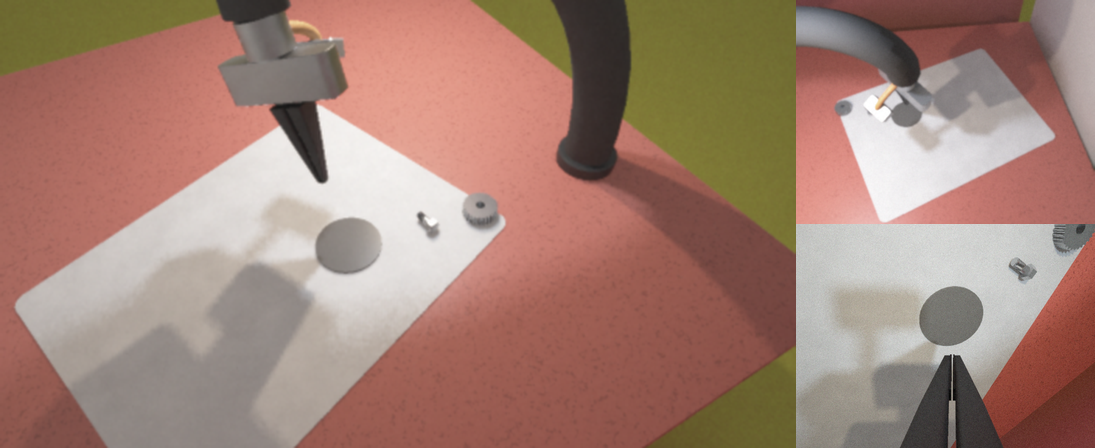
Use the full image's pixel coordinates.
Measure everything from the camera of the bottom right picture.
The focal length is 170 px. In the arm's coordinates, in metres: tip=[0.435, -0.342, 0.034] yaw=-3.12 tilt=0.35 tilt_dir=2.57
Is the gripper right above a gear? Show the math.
Gear: at (1070, 224)
Going straight down, the gripper lands at: (931, 309)
Offset right in the picture ~ 0.173 m
Offset up in the picture ~ 0.098 m
Picture right, in the arm's axes = (cos(yaw), sin(yaw)) = (cos(-3.12), sin(-3.12)) = (-1.000, -0.022)
Picture up, in the arm's axes = (-sin(yaw), cos(yaw)) = (0.022, -1.000)
Move = offset right * picture right + offset up * picture up = 0.173 * (-1.000, -0.022) + 0.098 * (0.022, -1.000) = (-0.171, -0.102) m
New position = tip + move = (0.435, -0.342) + (-0.171, -0.102) = (0.264, -0.444) m
Distance to move = sqrt((-0.171)**2 + (-0.102)**2) = 0.199 m
Lined up (within 0.02 m)? 0.199 >= 0.02, so no
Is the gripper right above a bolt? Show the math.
Bolt: at (1024, 269)
Going straight down, the gripper lands at: (931, 309)
Offset right in the picture ~ 0.122 m
Offset up in the picture ~ 0.048 m
Picture right, in the arm's axes = (cos(yaw), sin(yaw)) = (cos(-3.12), sin(-3.12)) = (-1.000, -0.022)
Picture up, in the arm's axes = (-sin(yaw), cos(yaw)) = (0.022, -1.000)
Move = offset right * picture right + offset up * picture up = 0.122 * (-1.000, -0.022) + 0.048 * (0.022, -1.000) = (-0.121, -0.051) m
New position = tip + move = (0.435, -0.342) + (-0.121, -0.051) = (0.314, -0.393) m
Distance to move = sqrt((-0.121)**2 + (-0.051)**2) = 0.131 m
Lined up (within 0.02 m)? 0.131 >= 0.02, so no
